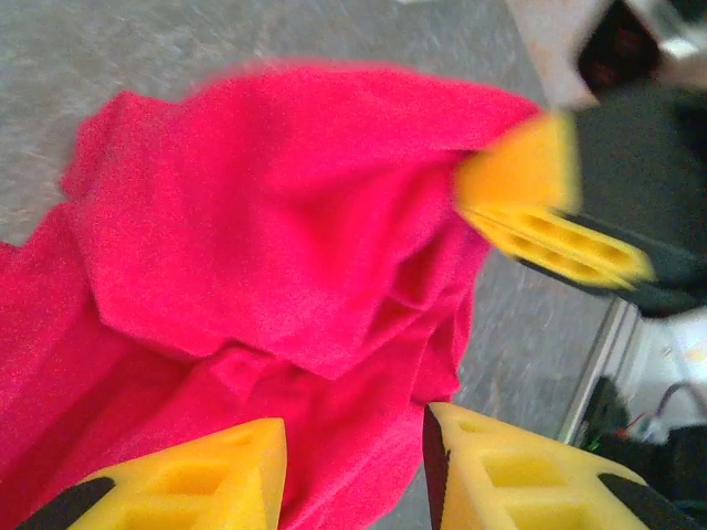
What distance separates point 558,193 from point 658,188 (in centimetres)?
2.9

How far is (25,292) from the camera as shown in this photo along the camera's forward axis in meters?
0.170

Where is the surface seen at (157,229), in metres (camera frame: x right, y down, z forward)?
(-0.075, -0.015, 0.171)

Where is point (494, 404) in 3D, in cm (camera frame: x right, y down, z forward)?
(12.3, 11.7, 36.5)

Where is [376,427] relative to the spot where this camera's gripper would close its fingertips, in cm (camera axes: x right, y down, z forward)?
(1.3, 4.8, 12.7)

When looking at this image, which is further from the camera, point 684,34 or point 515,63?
point 515,63

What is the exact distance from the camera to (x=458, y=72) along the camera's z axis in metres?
0.404

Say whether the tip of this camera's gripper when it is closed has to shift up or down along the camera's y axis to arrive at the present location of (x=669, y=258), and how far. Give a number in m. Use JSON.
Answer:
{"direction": "up", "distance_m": 0.037}

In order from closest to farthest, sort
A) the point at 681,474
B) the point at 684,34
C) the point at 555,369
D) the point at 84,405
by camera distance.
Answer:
1. the point at 684,34
2. the point at 84,405
3. the point at 681,474
4. the point at 555,369

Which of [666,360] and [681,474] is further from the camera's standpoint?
[666,360]

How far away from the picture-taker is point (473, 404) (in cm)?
34.9

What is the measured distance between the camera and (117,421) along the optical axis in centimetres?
17.5

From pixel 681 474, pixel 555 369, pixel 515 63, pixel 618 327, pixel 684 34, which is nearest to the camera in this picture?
pixel 684 34

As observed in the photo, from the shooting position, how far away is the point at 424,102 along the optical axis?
14.4 cm

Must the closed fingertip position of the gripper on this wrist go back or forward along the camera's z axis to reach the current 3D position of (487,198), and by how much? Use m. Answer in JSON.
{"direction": "forward", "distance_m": 0.050}

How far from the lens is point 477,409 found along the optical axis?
13.81 inches

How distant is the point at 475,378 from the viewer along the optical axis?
0.354 m

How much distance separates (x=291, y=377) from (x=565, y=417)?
0.340 meters

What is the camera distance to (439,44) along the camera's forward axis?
0.390 meters

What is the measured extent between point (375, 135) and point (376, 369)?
5.36 inches

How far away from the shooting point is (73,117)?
20.0cm

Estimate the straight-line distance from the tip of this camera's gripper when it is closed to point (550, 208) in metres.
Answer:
0.085

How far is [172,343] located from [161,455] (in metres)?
0.118

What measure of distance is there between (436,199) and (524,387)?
0.301 m

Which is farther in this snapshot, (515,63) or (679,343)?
(679,343)

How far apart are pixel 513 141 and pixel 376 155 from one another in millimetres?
45

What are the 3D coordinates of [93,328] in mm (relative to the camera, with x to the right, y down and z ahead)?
(-108, 26, 183)
